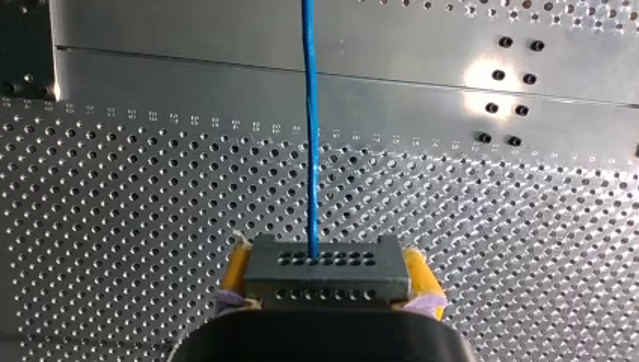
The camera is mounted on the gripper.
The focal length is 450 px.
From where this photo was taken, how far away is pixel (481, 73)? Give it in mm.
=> I'd say 431 mm.
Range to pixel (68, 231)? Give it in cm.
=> About 47.7 cm.
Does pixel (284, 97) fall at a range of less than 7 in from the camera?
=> no
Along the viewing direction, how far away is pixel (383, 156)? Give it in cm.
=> Its depth is about 45.6 cm.
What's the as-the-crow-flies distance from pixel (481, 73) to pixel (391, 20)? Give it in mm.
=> Estimated: 100 mm.
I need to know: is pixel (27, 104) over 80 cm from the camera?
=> no
